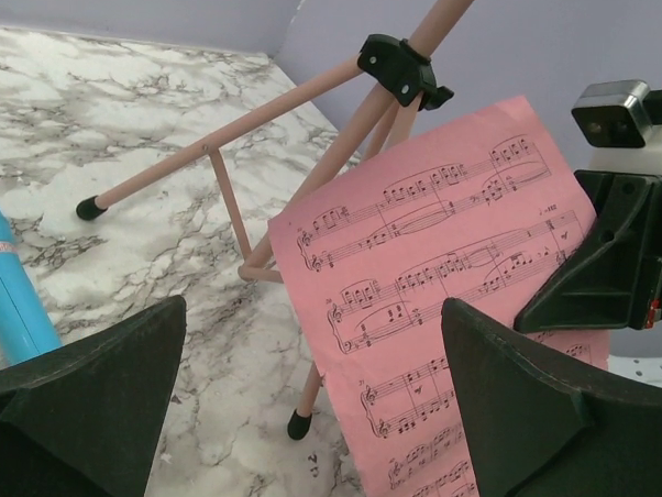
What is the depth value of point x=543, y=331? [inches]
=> ~10.9 inches
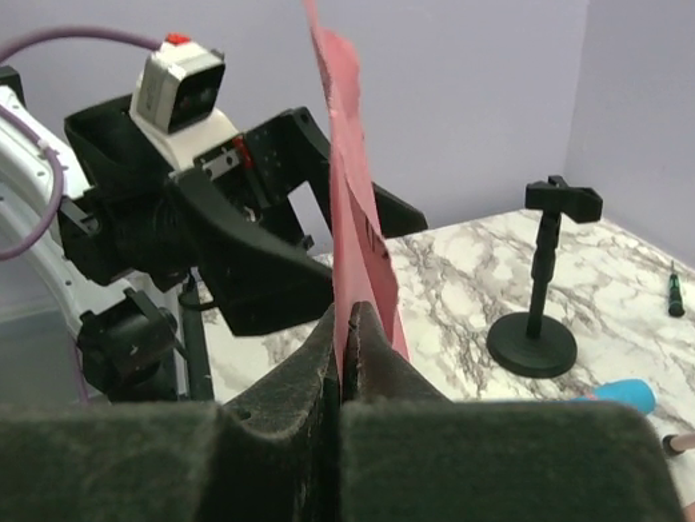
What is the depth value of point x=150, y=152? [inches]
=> ~13.8 inches
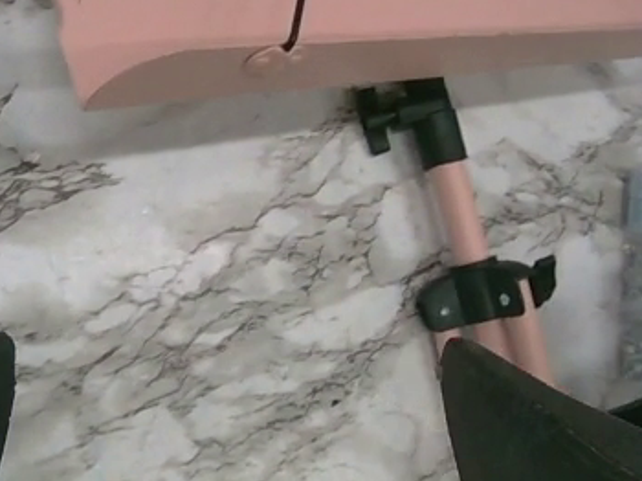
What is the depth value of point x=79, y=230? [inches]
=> ~11.9 inches
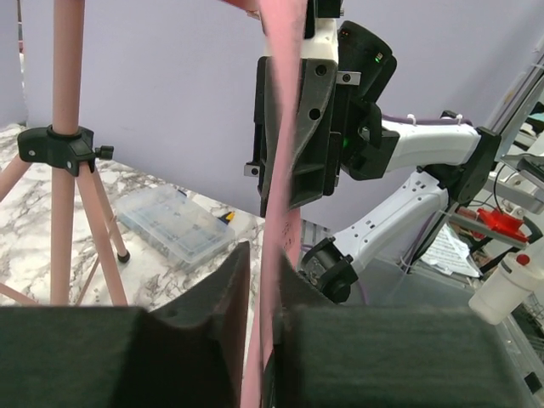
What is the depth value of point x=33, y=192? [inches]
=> ~24.9 inches
